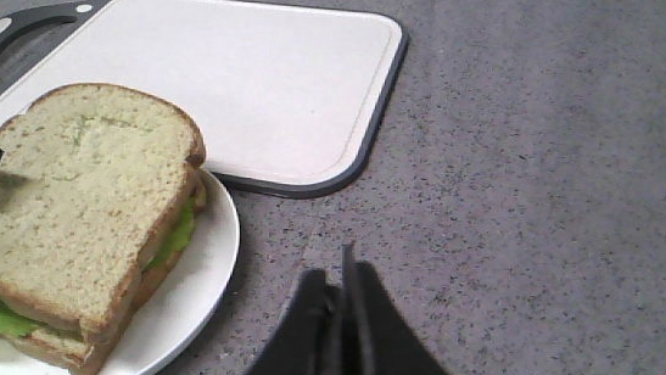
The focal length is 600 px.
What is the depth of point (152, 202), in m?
0.320
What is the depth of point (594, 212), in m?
0.374
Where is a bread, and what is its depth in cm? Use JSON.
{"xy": [95, 180], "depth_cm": 32.5}
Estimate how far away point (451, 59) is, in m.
0.514
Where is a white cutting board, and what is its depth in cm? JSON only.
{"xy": [281, 84], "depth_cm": 48.5}
